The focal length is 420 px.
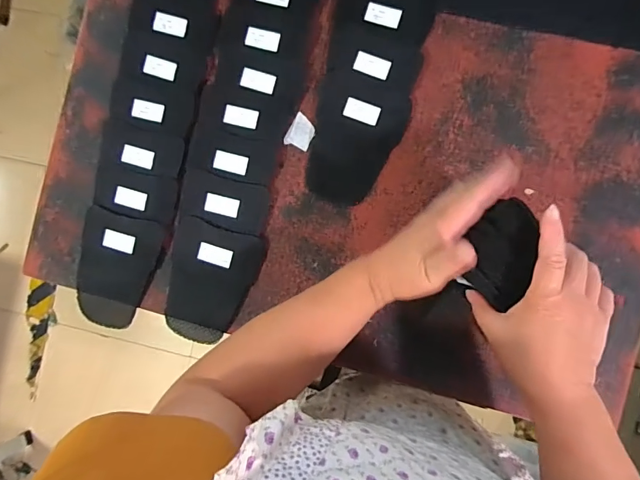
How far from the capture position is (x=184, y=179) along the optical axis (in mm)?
502

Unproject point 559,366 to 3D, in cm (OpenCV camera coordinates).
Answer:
(19.2, 10.2, 34.3)

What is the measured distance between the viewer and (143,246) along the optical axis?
504 millimetres

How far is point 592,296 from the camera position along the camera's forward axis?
0.36m

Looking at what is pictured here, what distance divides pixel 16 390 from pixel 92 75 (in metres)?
1.36

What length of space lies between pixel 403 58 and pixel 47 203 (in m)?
0.46

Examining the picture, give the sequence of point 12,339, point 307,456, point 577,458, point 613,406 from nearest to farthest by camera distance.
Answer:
point 307,456
point 577,458
point 613,406
point 12,339

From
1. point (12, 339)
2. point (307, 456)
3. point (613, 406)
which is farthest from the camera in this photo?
point (12, 339)

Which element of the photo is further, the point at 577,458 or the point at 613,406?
the point at 613,406

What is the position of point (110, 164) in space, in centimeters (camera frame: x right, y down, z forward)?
(-24.8, -9.0, 50.3)

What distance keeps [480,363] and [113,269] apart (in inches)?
16.92

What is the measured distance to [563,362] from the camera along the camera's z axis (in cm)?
34.2

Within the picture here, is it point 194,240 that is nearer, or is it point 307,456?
point 307,456

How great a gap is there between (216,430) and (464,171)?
36.0 centimetres

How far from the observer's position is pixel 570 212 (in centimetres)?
46.2

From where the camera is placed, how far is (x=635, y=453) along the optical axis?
3.954ft

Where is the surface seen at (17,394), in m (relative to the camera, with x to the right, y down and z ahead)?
(-1.017, 0.520, 1.425)

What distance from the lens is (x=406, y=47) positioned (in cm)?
47.6

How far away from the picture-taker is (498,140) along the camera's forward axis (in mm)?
473

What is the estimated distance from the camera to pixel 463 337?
464 mm

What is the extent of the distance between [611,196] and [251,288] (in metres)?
0.41

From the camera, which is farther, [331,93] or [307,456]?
[331,93]

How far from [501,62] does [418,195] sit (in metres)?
0.17
